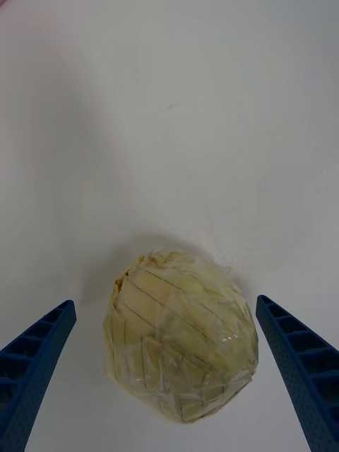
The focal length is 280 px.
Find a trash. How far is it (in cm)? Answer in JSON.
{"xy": [179, 335], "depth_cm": 9.3}
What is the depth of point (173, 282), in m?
0.102
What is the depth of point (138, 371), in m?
0.099
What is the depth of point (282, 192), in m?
0.160
